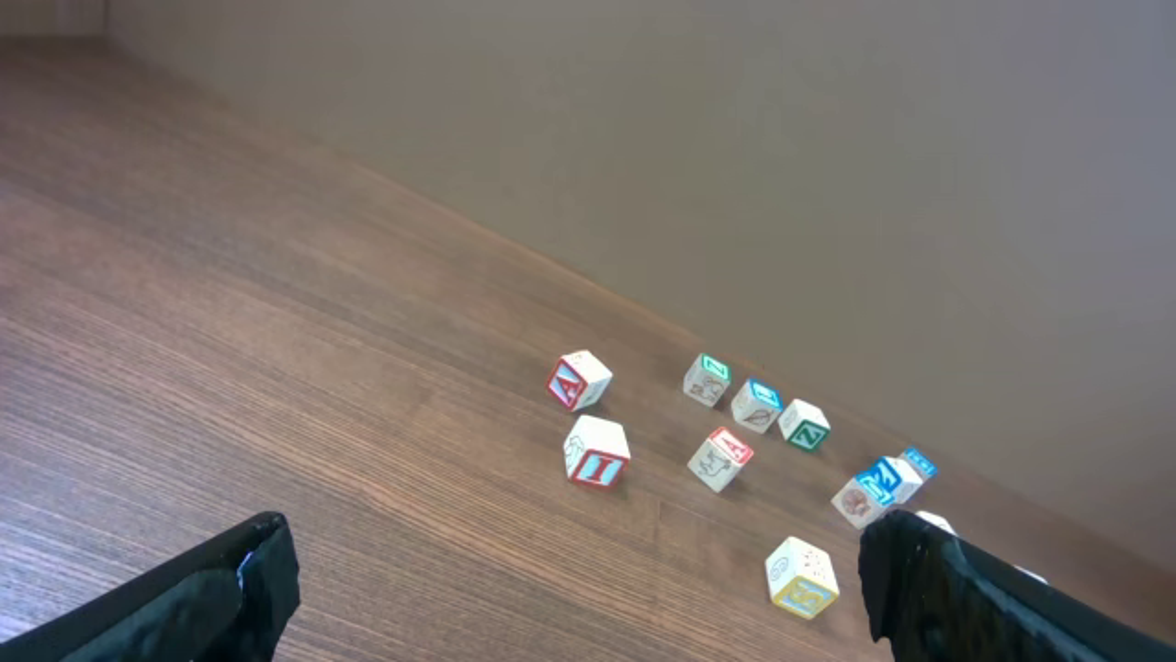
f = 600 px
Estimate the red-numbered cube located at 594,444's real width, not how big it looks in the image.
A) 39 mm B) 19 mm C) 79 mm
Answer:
A
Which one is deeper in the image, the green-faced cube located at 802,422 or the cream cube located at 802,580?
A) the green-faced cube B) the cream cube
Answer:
A
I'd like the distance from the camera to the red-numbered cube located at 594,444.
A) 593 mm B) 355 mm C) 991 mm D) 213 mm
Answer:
B
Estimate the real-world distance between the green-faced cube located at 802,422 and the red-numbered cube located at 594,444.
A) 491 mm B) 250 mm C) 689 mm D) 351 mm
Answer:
B
